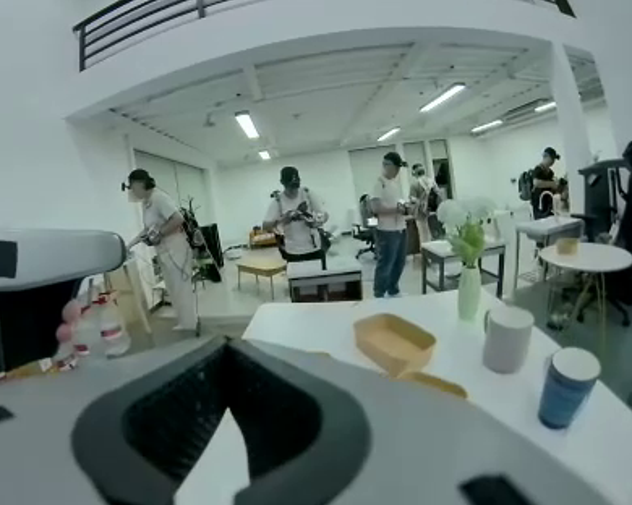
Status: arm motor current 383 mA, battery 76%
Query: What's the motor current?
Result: The arm motor current is 383 mA.
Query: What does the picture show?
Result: Several people in caps stand around a bright white room with tables, seen past a gripper and a white table holding cups, a cardboard tray and a vase of flowers.
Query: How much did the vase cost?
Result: The photo can't show what the vase cost.
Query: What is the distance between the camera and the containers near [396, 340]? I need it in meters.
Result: 0.55 meters.
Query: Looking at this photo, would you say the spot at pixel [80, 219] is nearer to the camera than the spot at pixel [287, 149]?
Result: Yep.
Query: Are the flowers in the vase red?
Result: No, they're white.
